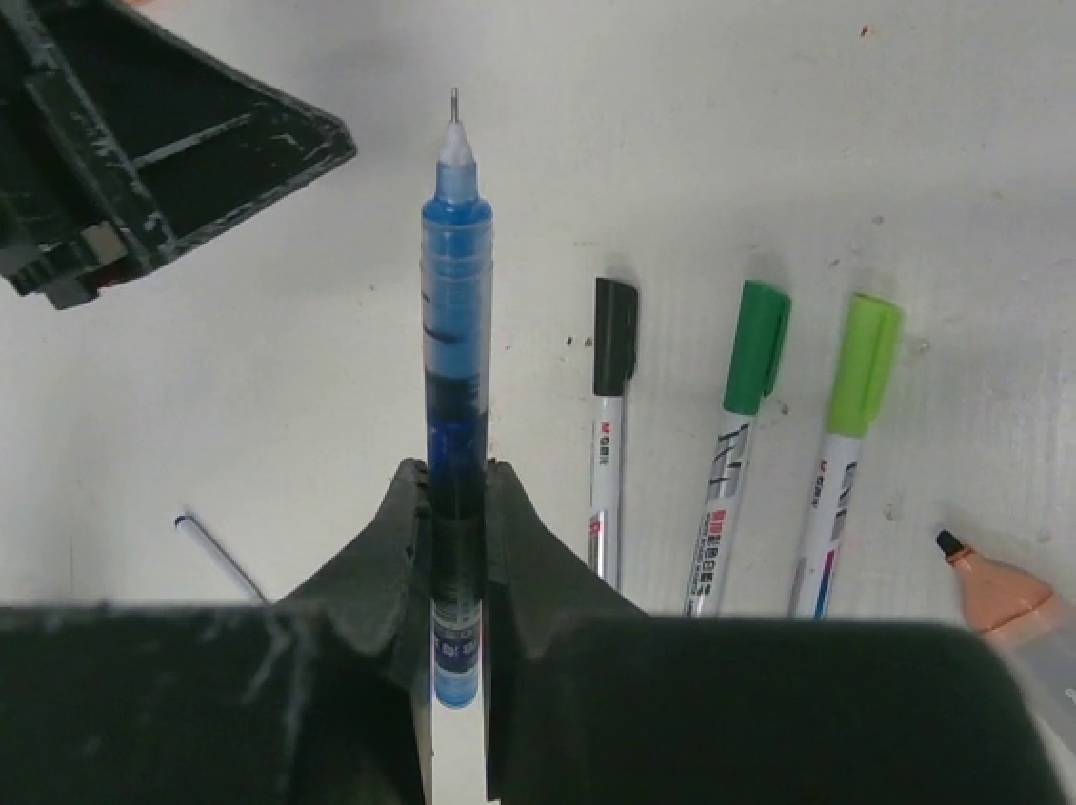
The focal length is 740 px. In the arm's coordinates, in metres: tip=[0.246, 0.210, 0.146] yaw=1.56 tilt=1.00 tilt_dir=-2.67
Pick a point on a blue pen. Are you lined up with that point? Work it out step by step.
Blue pen: pixel (456, 244)
Spot straight below the gripper: (685, 432)
Gap right in the image: about 0.032 m (measured parallel to the ground, though from here the point appears left of the landing spot)
Gap up in the image: about 0.038 m
Image right, in the arm's axes = (cos(yaw), sin(yaw)) = (cos(1.56), sin(1.56)) = (0.011, 1.000)
Image up, in the arm's axes = (-sin(yaw), cos(yaw)) = (-1.000, 0.011)
Move = gap right * image right + gap up * image up = 0.032 * (0.011, 1.000) + 0.038 * (-1.000, 0.011) = (-0.038, 0.032) m
Goal = tip + move = (0.246, 0.210) + (-0.038, 0.032) = (0.208, 0.242) m
Length of the move = sqrt((-0.038)^2 + 0.032^2) = 0.050 m
Lined up (within 0.02 m)? 0.050 >= 0.02, so no
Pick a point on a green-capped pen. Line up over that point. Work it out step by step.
Green-capped pen: pixel (871, 339)
Spot straight below the gripper: (685, 432)
Gap right in the image: about 0.059 m
Gap up in the image: about 0.031 m
Image right, in the arm's axes = (cos(yaw), sin(yaw)) = (cos(1.56), sin(1.56)) = (0.011, 1.000)
Image up, in the arm's axes = (-sin(yaw), cos(yaw)) = (-1.000, 0.011)
Move = gap right * image right + gap up * image up = 0.059 * (0.011, 1.000) + 0.031 * (-1.000, 0.011) = (-0.030, 0.059) m
Goal = tip + move = (0.246, 0.210) + (-0.030, 0.059) = (0.216, 0.269) m
Length of the move = sqrt((-0.030)^2 + 0.059^2) = 0.066 m
Lined up to begin with (within 0.02 m)? 0.066 >= 0.02, so no
